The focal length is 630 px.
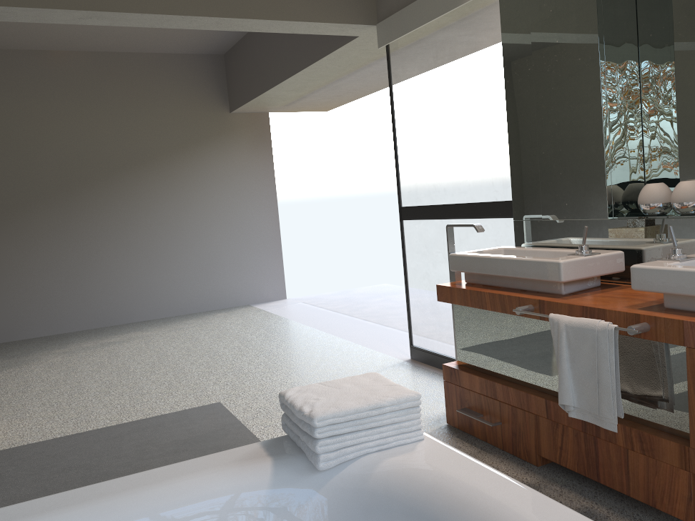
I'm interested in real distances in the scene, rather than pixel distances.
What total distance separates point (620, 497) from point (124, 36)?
608 cm

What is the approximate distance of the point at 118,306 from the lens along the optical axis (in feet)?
23.3

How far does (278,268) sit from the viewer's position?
7898 millimetres

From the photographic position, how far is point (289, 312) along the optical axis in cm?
692

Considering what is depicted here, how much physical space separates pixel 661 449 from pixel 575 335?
1.45 ft

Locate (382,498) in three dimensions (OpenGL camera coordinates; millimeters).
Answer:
(83, -567, -1517)

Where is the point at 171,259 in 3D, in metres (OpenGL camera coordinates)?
(-2.03, 0.02, -7.32)

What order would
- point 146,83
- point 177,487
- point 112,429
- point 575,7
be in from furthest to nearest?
1. point 146,83
2. point 112,429
3. point 575,7
4. point 177,487

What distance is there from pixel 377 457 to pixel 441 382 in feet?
7.69

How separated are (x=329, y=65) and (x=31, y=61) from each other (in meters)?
3.41

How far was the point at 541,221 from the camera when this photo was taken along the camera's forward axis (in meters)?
3.07

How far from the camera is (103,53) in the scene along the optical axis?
690 centimetres

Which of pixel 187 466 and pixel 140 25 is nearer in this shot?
pixel 187 466

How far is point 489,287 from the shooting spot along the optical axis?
114 inches

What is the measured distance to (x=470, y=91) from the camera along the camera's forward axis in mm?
6027

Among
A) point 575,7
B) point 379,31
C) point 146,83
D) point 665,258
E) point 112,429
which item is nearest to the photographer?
point 665,258

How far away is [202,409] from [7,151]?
14.2 ft

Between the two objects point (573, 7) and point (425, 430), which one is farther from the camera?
point (425, 430)

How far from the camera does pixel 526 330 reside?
264cm

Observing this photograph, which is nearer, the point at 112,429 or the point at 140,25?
the point at 112,429

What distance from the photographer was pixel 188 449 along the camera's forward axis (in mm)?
3163

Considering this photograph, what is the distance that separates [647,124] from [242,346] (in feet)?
12.2

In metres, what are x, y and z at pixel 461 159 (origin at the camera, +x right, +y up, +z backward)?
(1.11, 0.98, -6.13)
